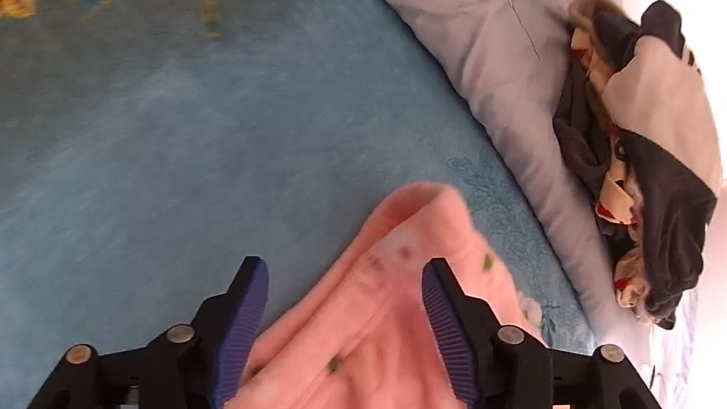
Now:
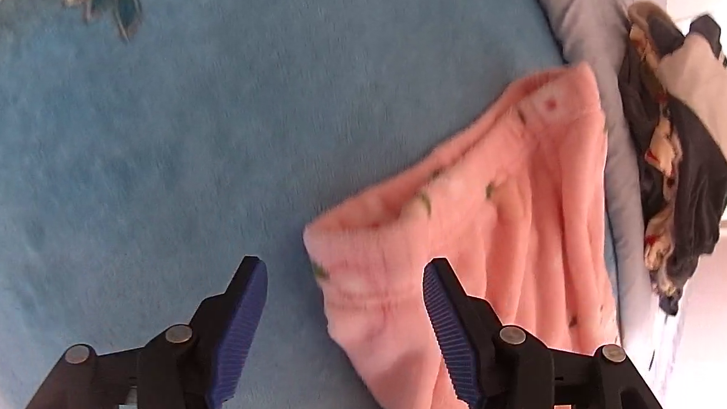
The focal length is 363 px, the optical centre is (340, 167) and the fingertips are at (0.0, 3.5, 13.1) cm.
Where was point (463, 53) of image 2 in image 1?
[297, 195]
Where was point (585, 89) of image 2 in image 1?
[444, 234]
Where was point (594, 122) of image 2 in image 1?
[465, 265]
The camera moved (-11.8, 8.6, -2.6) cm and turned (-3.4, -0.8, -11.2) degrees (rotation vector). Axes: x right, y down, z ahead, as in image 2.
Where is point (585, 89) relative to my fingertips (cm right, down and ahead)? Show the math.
Same point in image 1: (444, 234)
Lens distortion: too large to triangulate
Depth by eye ≈ 21.1 cm
Right of the camera ≈ 17.4 cm
Down from the camera ≈ -5.6 cm
From the fingertips = (right, down, depth) − fingertips = (17.4, -5.6, 21.1) − (0.0, 3.5, 13.1) = (17.4, -9.1, 8.0) cm
Between the fingers? no
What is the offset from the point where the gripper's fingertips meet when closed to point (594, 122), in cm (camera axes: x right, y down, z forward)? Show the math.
Same point in image 1: (465, 265)
Lens distortion: too large to triangulate
Depth by eye ≈ 21.1 cm
Right of the camera ≈ 18.1 cm
Down from the camera ≈ -3.3 cm
From the fingertips = (right, down, depth) − fingertips = (18.1, -3.3, 21.1) − (0.0, 3.5, 13.1) = (18.1, -6.8, 8.0) cm
Between the fingers? no
